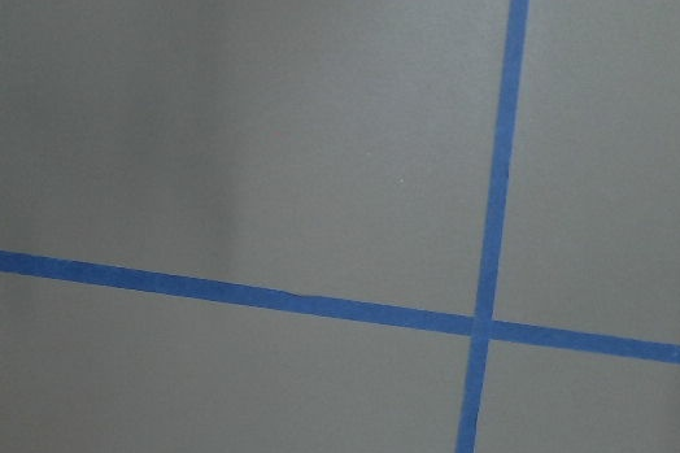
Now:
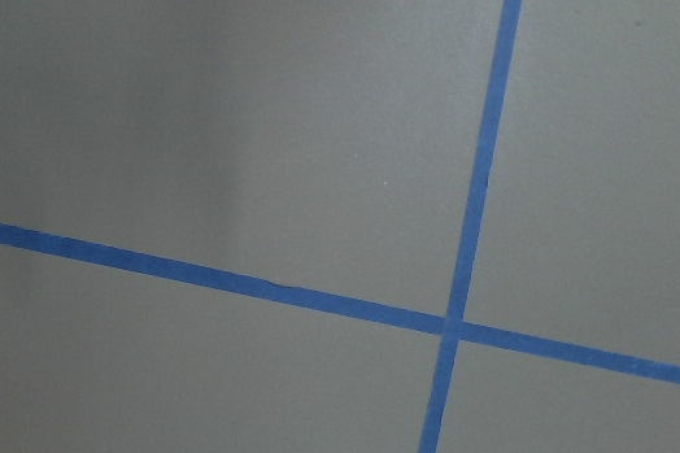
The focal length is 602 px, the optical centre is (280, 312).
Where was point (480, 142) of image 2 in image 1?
[498, 130]
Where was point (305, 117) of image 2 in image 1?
[313, 118]
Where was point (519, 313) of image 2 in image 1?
[551, 307]
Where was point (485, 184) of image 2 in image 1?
[507, 175]
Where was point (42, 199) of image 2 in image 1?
[47, 223]
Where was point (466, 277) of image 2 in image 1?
[492, 273]
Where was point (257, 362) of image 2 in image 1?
[280, 377]
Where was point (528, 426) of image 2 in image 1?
[568, 424]
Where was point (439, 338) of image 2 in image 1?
[468, 339]
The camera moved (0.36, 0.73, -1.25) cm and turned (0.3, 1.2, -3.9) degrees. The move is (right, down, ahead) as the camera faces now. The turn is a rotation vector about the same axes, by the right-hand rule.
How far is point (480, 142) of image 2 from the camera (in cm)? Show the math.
In image 1: (498, 130)
Lens distortion: small
Without the rotation = (498, 130) rotated by (-0.3, -1.2, 3.9) degrees = (495, 149)
Parallax in x = 495 - 480 = 15 px
Pixels from centre = 495 - 280 = 215 px
Depth = (focal length · move right - pixels from centre · move ahead) / parallax = (602 · 0.36 - 215 · (-1.25)) / 15 = (216.72 - (-268.75)) / 15 = 485.47 / 15 = 32.4 cm
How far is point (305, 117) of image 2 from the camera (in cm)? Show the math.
In image 1: (313, 118)
Lens distortion: small
Without the rotation = (313, 118) rotated by (-0.3, -1.2, 3.9) degrees = (313, 124)
Parallax in x = 313 - 305 = 8 px, too small to triangulate
Estimated depth ≈ 31.1 cm
